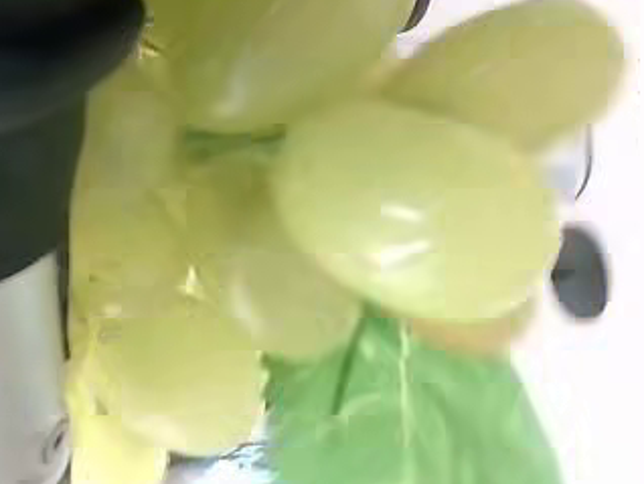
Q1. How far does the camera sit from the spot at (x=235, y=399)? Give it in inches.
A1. 4.0

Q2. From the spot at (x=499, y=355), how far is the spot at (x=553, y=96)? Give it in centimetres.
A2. 4.3

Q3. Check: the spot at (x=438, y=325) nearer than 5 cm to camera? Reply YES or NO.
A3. NO

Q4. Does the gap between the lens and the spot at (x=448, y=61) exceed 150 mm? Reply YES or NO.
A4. NO

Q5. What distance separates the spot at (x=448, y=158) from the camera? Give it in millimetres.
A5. 85

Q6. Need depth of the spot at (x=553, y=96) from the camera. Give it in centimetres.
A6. 9.2

